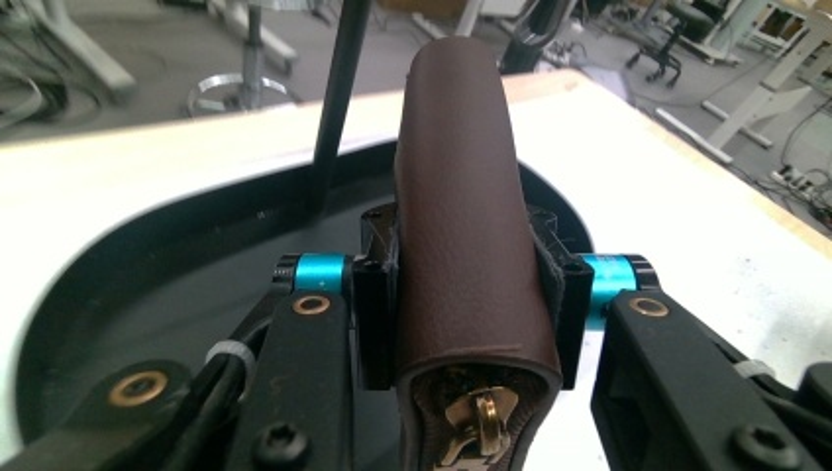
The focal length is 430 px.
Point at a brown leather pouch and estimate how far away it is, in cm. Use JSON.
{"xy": [477, 366], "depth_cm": 7.8}
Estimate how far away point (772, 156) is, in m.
2.625
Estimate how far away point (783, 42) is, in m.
3.871
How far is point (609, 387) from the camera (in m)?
0.079
